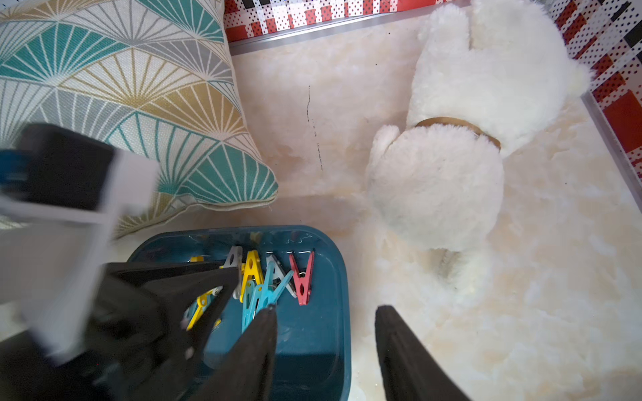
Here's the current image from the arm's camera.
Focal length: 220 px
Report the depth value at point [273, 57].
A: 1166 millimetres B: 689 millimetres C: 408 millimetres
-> C
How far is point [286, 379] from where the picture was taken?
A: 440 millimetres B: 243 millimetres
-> B
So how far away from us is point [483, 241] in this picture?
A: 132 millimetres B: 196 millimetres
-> B
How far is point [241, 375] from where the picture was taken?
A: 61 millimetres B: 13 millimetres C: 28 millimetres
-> A
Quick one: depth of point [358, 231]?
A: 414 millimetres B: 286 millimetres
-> B
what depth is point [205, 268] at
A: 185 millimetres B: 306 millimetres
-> A
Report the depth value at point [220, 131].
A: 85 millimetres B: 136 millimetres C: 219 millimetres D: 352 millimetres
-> C
